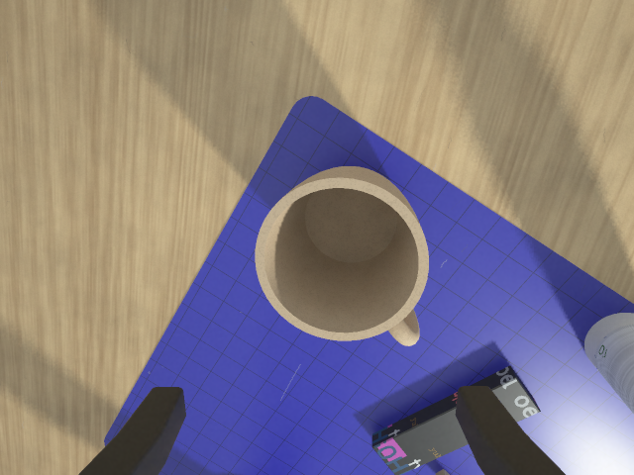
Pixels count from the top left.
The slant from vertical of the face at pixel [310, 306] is 2 degrees.
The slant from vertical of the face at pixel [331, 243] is 90 degrees.
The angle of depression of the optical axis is 71 degrees.
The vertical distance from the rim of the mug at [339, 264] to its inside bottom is 82 millimetres.
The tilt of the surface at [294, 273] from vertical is 4 degrees.
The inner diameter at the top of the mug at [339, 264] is 74 millimetres.
